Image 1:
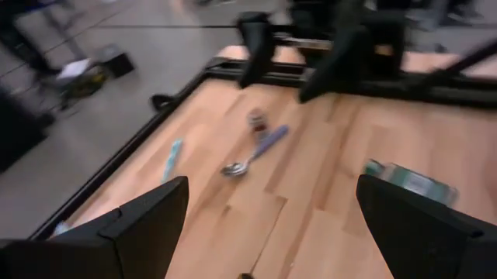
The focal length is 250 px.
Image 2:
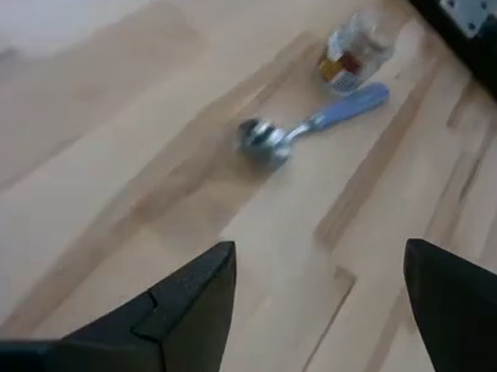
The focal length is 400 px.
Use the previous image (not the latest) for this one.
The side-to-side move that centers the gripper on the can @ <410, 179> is 0.196 meters right.
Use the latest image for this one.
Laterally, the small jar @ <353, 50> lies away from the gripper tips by 0.034 meters right.
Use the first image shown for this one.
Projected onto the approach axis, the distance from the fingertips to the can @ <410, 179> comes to 0.191 meters.
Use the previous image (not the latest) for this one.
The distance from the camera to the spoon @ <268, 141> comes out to 0.478 meters.
